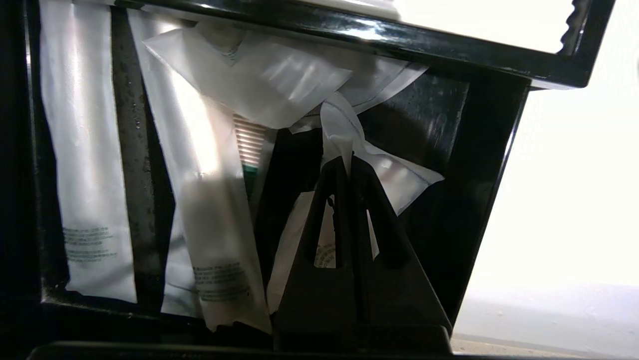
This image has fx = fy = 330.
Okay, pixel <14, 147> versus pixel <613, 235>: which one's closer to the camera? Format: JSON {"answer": "pixel <14, 147>"}
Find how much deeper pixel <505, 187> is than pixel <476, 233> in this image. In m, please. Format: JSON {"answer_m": 0.075}
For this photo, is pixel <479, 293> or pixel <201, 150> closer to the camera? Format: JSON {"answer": "pixel <201, 150>"}
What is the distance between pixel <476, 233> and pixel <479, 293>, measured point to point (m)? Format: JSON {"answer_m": 0.113}
